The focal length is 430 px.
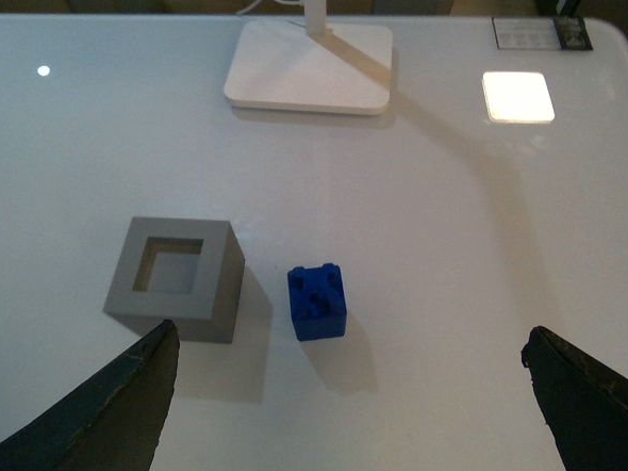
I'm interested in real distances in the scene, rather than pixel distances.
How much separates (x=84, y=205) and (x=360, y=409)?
373mm

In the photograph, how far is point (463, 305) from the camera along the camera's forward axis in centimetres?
41.5

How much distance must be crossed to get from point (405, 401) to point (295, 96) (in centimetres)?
37.3

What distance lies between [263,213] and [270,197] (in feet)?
0.08

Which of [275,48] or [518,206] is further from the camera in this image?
[275,48]

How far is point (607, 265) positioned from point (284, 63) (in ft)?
1.47

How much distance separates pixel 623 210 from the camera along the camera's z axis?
1.537ft

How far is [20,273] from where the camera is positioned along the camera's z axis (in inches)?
17.24

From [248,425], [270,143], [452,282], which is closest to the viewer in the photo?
[248,425]

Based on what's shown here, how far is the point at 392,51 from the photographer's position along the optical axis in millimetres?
612

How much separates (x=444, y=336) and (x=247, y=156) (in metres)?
0.30

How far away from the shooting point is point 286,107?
0.54 metres

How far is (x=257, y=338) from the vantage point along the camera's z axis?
1.317 ft

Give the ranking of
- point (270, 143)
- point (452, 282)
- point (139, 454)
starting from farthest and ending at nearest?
1. point (270, 143)
2. point (452, 282)
3. point (139, 454)

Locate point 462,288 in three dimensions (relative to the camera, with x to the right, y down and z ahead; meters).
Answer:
(0.150, 0.053, 0.424)

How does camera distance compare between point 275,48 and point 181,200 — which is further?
point 275,48

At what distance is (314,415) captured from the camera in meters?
0.37

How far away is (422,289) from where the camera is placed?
424 mm

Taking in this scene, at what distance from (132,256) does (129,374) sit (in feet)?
0.98

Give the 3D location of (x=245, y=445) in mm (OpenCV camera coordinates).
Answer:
(-58, 179, 356)

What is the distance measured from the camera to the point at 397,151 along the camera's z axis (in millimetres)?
517

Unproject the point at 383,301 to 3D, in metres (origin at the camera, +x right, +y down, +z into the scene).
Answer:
(0.069, 0.065, 0.418)

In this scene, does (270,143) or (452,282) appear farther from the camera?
(270,143)
